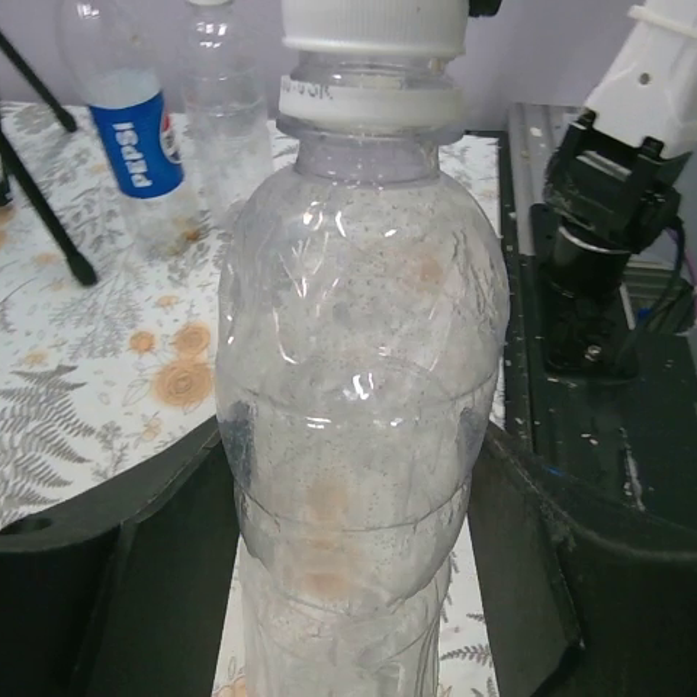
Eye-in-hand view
Suppose the cap @ (375, 28) is centered in the frame; which way should the camera turn to center the bottle @ (106, 51) instead, left or right?
Answer: left
After a horizontal flip of the image, would the cap @ (375, 28) sit on the right side of the bottle @ (106, 51)?
Answer: no
